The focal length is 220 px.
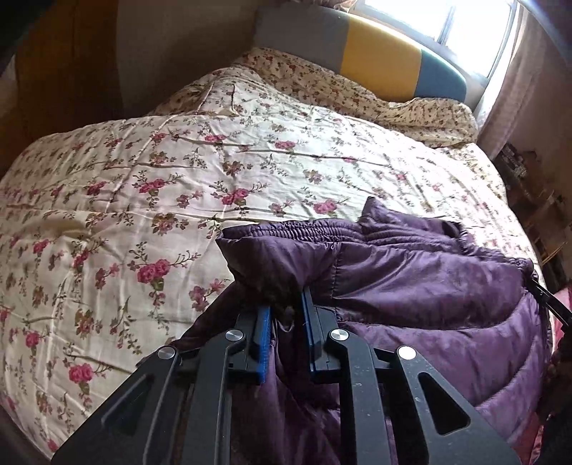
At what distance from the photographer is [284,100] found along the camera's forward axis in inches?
22.29

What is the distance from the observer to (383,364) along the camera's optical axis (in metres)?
0.064

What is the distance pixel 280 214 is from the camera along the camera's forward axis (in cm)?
22.3

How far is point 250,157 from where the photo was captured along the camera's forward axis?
268mm

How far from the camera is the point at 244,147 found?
277 millimetres

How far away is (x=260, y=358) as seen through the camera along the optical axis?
0.069 meters

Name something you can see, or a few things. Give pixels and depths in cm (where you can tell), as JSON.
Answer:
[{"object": "window", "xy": [446, 21]}, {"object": "cream floral quilt", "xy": [178, 186], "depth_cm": 21.6}, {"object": "headboard", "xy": [378, 57]}, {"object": "purple puffer jacket", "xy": [422, 275]}]

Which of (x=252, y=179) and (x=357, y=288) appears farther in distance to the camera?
(x=252, y=179)

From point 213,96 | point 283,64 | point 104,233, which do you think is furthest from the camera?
point 283,64

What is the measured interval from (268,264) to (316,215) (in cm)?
13.6

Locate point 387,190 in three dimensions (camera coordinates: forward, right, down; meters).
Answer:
(0.294, 0.148, -0.072)

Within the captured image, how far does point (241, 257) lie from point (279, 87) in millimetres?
859

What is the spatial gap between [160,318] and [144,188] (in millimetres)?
147

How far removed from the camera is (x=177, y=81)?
3.063ft

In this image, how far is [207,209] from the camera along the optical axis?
8.18 inches

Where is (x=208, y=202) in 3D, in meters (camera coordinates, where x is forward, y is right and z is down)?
(0.213, -0.078, -0.039)

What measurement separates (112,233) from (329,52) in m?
0.932

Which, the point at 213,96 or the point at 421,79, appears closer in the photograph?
the point at 213,96
